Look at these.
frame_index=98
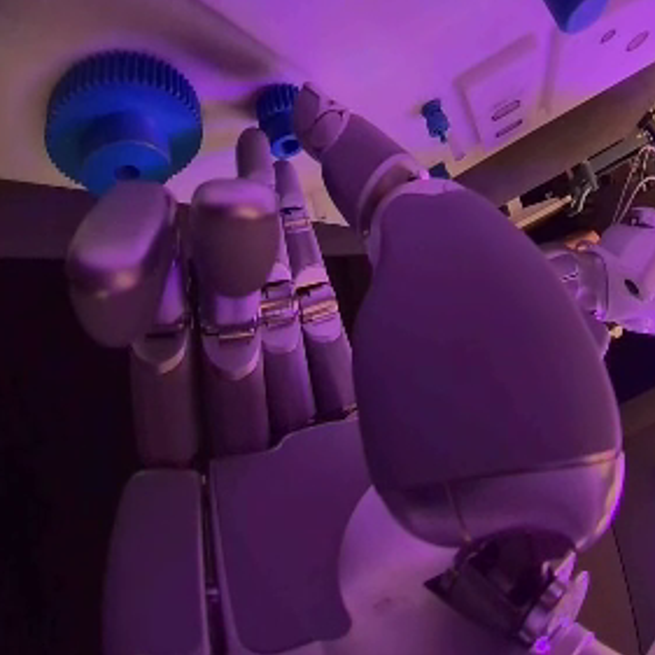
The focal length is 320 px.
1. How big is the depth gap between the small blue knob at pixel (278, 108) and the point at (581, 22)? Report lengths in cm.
6 centimetres.
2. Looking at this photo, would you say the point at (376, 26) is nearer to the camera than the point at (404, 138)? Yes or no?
Yes.
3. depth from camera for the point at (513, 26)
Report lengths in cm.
10 centimetres.
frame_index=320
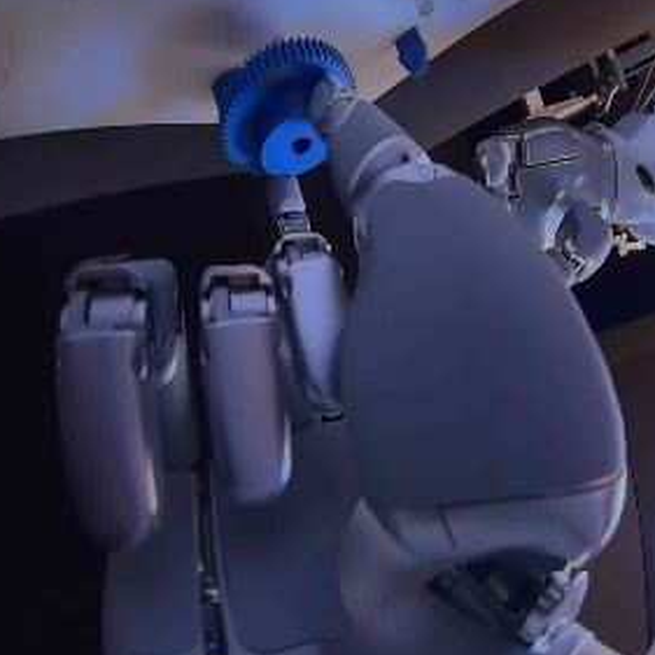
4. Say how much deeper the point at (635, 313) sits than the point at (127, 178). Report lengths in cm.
188 centimetres.
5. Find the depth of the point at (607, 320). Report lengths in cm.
228 centimetres.
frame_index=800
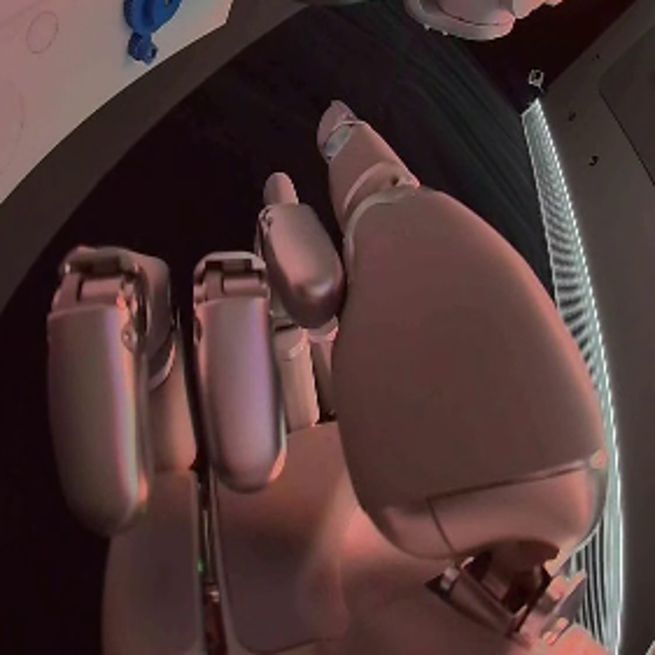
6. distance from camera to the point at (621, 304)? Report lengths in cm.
116 centimetres.
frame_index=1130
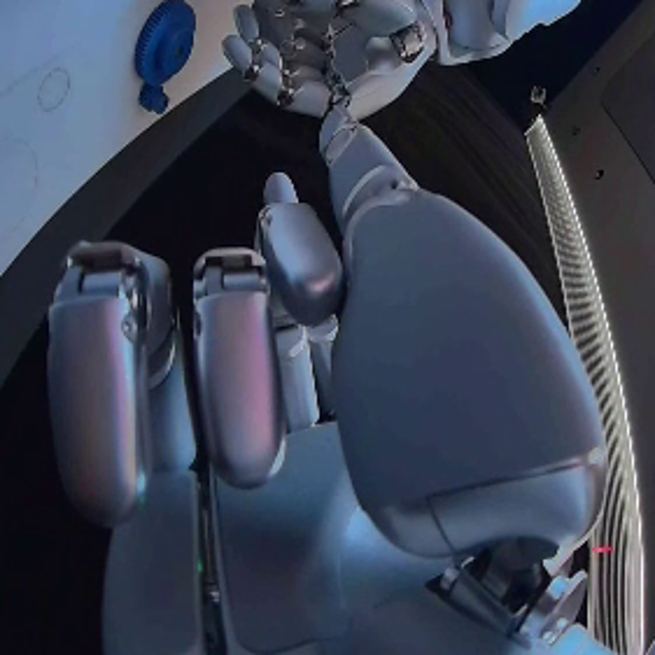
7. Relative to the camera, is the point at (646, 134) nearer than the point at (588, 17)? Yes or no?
Yes.
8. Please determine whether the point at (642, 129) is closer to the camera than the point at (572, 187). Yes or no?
Yes.
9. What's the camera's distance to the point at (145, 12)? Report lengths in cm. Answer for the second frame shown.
8 centimetres.
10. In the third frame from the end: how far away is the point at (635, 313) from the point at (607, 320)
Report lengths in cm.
29 centimetres.
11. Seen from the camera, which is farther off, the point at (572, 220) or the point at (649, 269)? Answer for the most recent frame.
The point at (572, 220).
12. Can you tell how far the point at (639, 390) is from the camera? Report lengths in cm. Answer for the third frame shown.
98 centimetres.
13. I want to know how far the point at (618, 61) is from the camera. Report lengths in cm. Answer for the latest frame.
142 centimetres.
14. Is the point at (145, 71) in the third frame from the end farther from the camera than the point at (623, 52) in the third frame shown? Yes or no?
No.
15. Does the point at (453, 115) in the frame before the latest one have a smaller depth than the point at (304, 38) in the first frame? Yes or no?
No.
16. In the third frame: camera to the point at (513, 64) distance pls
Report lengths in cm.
216 centimetres.
